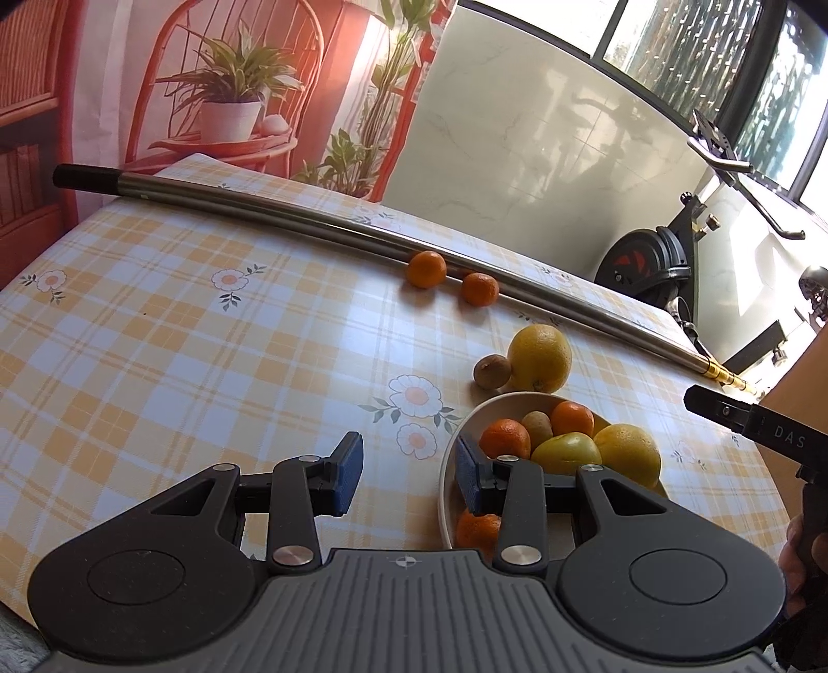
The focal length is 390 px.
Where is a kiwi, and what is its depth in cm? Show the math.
Position in the image: (491, 371)
Edges: (474, 381), (510, 363)
Size in the image = sqrt((510 - 474)^2 + (381 - 363)^2) = 40 px
Actual size: about 3.1 cm
Distance = focal length * actual size / size in the image = 390 * 3.1 / 40 = 30.2 cm
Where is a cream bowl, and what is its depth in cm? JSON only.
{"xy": [469, 422], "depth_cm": 22.8}
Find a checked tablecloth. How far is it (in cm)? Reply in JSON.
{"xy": [156, 336], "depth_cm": 22.5}
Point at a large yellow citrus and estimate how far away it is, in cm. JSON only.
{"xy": [538, 357], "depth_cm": 28.1}
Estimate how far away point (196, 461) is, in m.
0.179
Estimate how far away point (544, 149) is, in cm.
127.0
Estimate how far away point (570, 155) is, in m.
1.277
